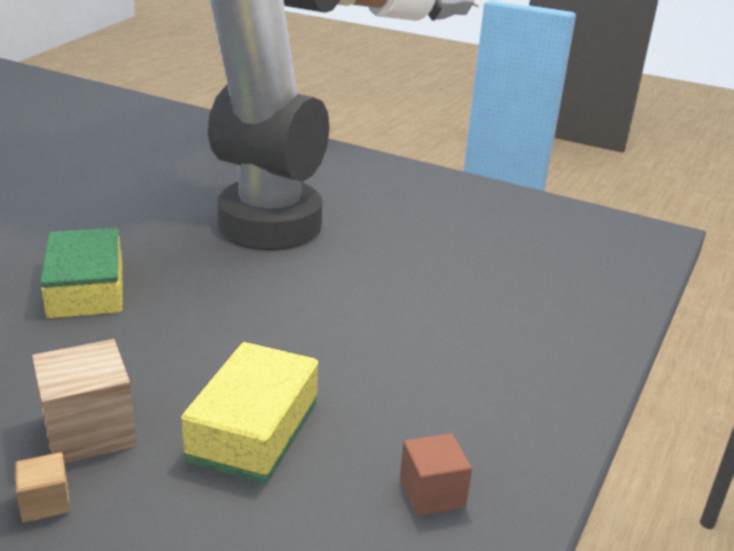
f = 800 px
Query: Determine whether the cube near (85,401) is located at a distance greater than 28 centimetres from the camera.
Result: Yep.
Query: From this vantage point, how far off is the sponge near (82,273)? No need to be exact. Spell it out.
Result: Sixty-two centimetres.
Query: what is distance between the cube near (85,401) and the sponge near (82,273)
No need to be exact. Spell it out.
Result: Seventeen centimetres.
